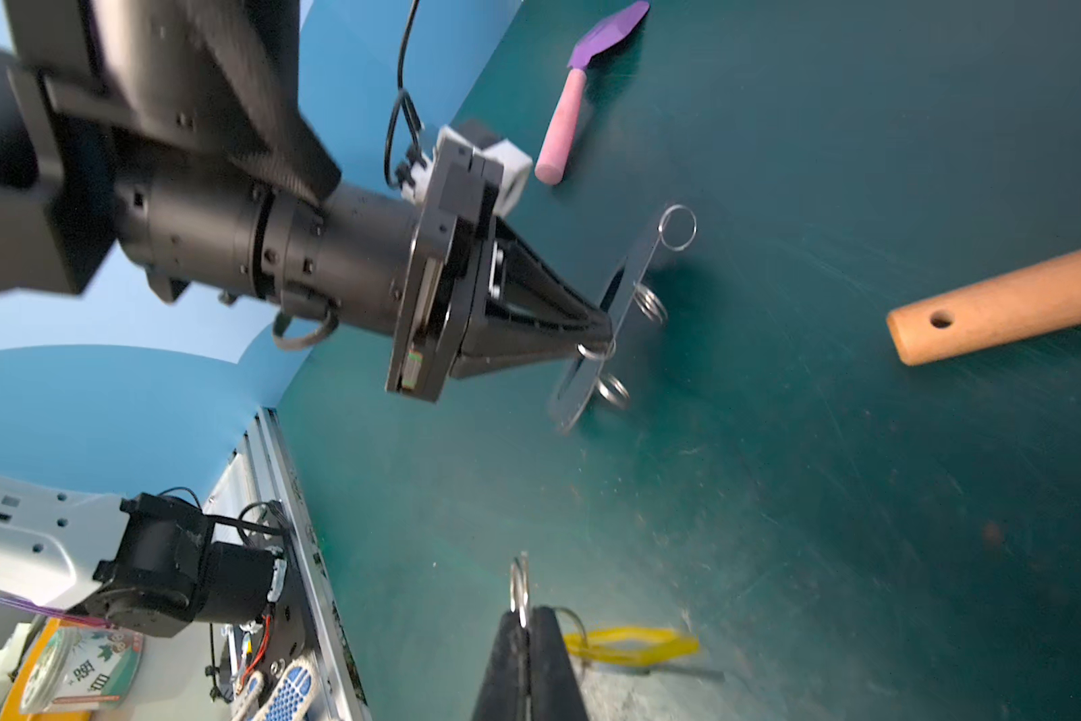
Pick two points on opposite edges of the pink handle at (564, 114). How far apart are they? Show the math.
True size ≈ 10.7 cm
Edges: (546, 183), (577, 69)
Apparent size = √((577 − 546)² + (183 − 69)²) = 118 px
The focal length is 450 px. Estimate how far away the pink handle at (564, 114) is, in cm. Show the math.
Distance = focal length × true size / apparent size = 450 × 10.7 / 118 = 40.8 cm
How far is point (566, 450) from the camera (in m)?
0.289
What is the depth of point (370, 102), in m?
0.625
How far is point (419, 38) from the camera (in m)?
0.628
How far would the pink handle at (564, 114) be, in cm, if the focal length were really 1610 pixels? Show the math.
Distance = focal length × true size / apparent size = 1610 × 10.7 / 118 = 146.0 cm
